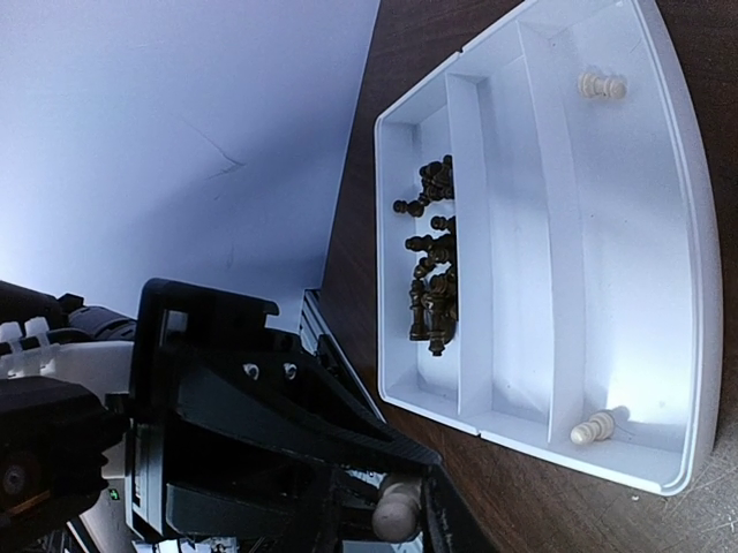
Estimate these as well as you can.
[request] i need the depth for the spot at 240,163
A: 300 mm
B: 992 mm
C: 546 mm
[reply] C
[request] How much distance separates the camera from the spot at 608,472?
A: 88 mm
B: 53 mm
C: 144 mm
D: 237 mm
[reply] C
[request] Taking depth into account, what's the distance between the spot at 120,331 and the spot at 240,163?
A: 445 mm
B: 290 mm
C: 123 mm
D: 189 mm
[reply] A
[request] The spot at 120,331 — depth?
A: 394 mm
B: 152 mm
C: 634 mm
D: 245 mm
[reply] B
